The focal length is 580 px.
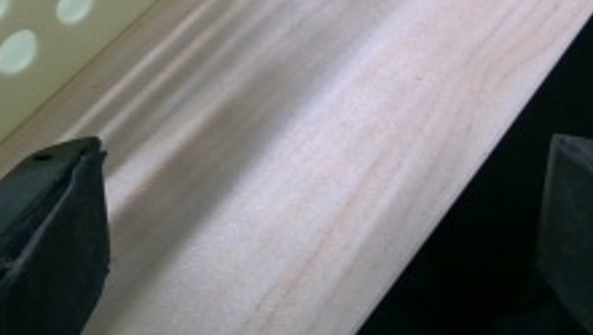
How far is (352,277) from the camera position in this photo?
0.386 feet

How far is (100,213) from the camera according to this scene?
0.305ft

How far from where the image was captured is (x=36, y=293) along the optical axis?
7.0 centimetres

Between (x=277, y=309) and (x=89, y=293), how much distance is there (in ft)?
0.124

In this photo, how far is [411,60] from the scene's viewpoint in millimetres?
137

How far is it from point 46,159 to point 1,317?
2.9cm

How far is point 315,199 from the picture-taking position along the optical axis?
0.404ft

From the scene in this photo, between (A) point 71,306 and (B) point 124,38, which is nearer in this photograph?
(A) point 71,306

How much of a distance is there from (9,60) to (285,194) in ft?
0.196

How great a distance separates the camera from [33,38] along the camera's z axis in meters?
0.107

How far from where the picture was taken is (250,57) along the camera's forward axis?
0.442ft

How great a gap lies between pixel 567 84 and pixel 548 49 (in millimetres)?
134

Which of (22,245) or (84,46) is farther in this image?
(84,46)

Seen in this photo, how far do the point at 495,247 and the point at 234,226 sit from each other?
15.9 cm

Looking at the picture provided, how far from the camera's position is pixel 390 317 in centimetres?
22.9

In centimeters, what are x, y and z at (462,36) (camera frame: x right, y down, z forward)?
(4.0, -3.2, 14.1)

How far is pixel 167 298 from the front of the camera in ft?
0.372

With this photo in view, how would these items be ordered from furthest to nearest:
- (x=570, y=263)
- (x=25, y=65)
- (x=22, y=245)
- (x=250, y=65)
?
1. (x=250, y=65)
2. (x=25, y=65)
3. (x=570, y=263)
4. (x=22, y=245)

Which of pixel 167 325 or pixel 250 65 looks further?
pixel 250 65

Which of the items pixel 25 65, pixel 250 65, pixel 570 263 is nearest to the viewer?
pixel 570 263

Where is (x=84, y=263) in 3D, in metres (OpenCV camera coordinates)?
(-0.031, 0.014, 0.086)

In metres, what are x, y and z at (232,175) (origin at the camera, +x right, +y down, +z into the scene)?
(-0.014, 0.002, 0.124)
